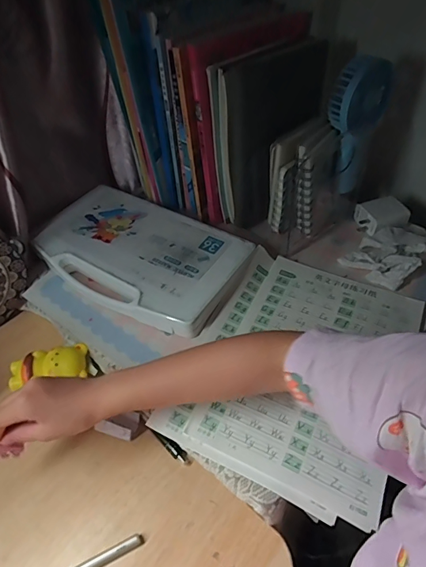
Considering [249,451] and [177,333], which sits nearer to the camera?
[249,451]

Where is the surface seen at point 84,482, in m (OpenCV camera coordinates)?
(-0.131, 0.203, 0.401)

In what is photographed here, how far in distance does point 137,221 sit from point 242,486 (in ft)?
1.199

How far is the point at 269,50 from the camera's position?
18.02 inches

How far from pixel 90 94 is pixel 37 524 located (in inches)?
20.30

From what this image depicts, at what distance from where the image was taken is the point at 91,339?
0.467 metres

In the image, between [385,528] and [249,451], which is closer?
[385,528]

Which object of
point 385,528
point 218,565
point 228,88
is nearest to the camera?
point 385,528

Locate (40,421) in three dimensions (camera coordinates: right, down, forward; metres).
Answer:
(-0.149, 0.119, 0.340)

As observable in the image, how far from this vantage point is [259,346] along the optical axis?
13.48 inches

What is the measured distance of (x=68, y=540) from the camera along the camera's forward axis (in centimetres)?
36.9

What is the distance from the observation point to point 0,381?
48.2cm

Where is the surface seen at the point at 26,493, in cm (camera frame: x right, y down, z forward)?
(-18.9, 21.2, 39.8)

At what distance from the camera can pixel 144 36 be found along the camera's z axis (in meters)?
0.438

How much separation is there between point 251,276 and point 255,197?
133mm

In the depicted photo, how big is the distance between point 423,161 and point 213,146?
0.305 meters

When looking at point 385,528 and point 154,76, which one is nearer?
point 385,528

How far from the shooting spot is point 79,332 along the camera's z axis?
47.5 cm

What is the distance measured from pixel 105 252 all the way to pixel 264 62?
30.2cm

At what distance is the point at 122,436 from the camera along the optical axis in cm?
42.1

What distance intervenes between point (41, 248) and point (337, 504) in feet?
1.503

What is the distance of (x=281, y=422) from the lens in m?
0.383

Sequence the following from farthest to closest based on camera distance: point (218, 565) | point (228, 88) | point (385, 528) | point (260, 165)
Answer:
1. point (260, 165)
2. point (228, 88)
3. point (218, 565)
4. point (385, 528)
